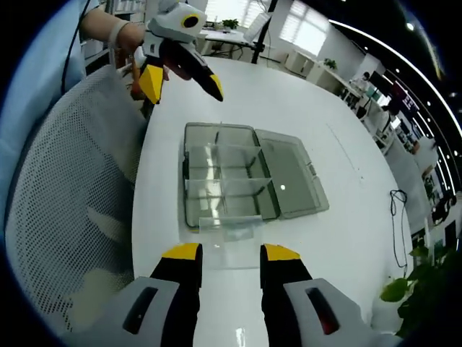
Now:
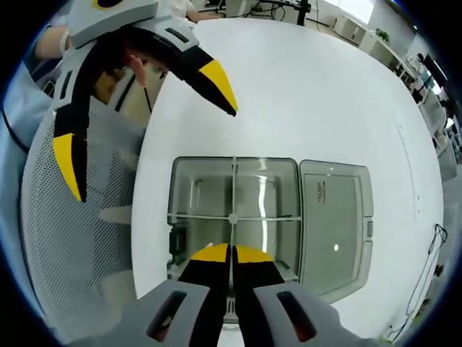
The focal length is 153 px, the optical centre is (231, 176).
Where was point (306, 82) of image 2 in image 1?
[254, 101]
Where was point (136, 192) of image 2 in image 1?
[143, 157]
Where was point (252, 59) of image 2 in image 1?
hidden
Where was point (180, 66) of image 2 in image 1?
[198, 77]
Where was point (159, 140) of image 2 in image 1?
[160, 127]
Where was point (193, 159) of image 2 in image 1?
[197, 125]
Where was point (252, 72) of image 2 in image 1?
hidden
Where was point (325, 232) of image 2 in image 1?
[279, 167]
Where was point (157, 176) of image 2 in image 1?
[161, 146]
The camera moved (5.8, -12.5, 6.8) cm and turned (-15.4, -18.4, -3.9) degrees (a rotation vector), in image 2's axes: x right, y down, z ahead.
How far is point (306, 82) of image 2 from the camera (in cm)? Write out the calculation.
Same point in image 1: (254, 101)
Lens distortion: too large to triangulate
Depth by eye ~ 21.9 cm
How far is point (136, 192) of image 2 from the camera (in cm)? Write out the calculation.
Same point in image 1: (143, 157)
Lens distortion: too large to triangulate
Depth by eye ~ 17.6 cm
